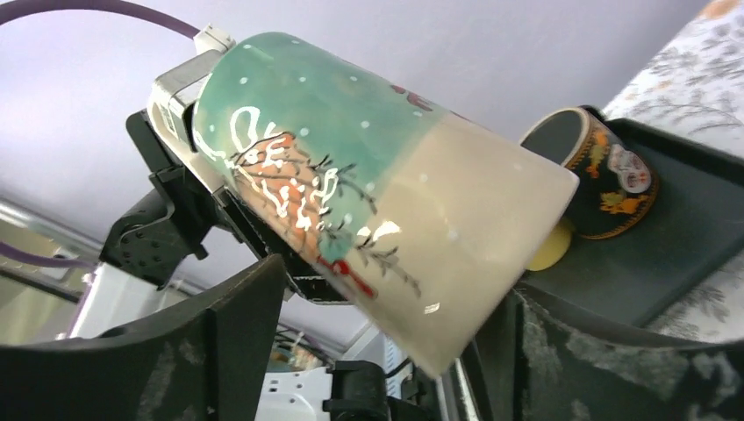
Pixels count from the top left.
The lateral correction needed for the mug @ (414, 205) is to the right.
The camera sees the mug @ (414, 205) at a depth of 103mm.
